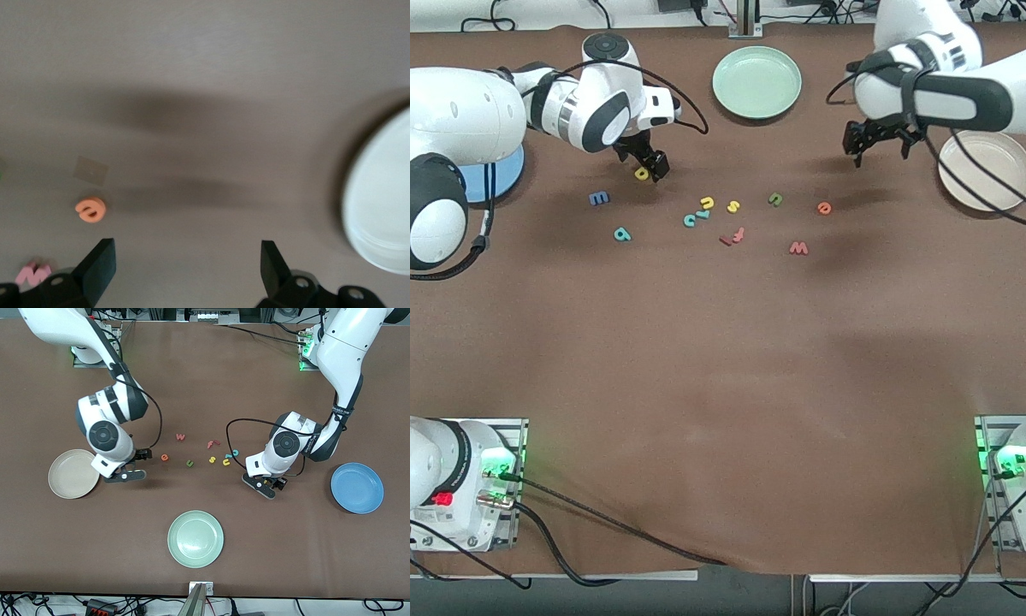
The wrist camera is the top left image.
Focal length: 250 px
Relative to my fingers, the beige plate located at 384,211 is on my right.
